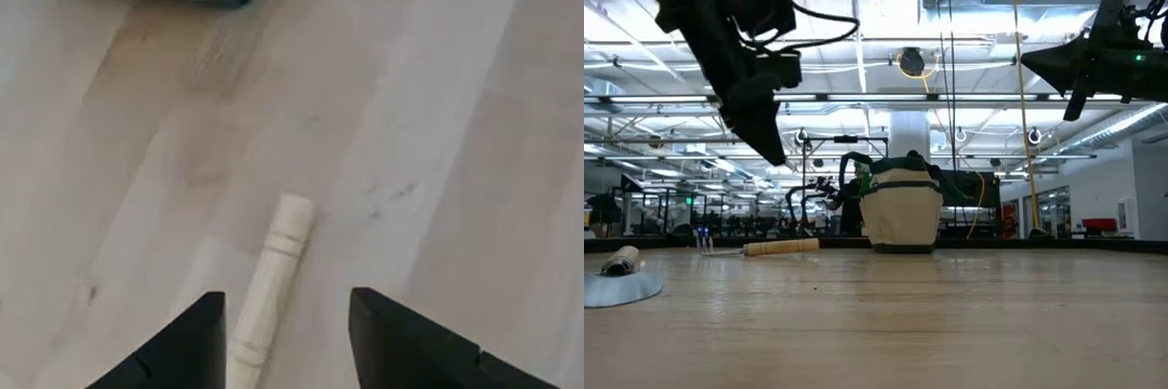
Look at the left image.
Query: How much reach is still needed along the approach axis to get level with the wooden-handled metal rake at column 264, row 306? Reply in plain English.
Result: I'd say 9.8 cm.
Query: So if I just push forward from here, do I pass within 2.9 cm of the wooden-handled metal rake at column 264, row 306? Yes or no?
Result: no
